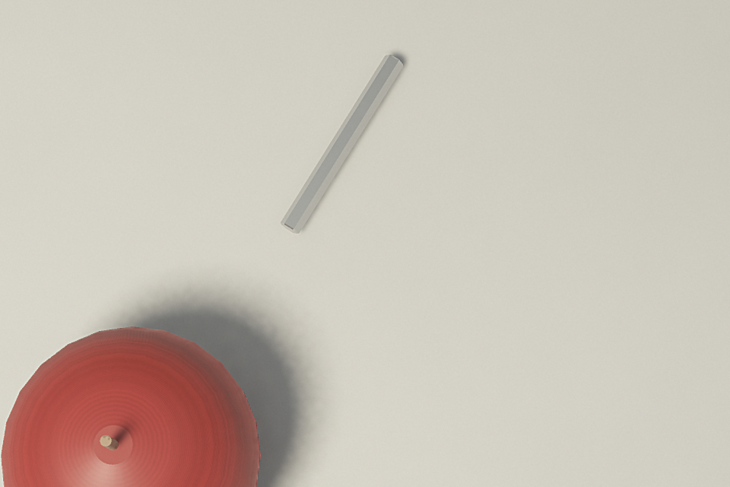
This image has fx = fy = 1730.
the spot at pixel (143, 336) camera range = 41 cm
the spot at pixel (85, 358) camera range = 40 cm
the spot at pixel (47, 376) camera range = 40 cm
the spot at pixel (75, 409) camera range = 39 cm
the spot at pixel (537, 11) camera range = 47 cm
the spot at pixel (125, 348) camera range = 40 cm
measured depth of the spot at pixel (328, 173) = 46 cm
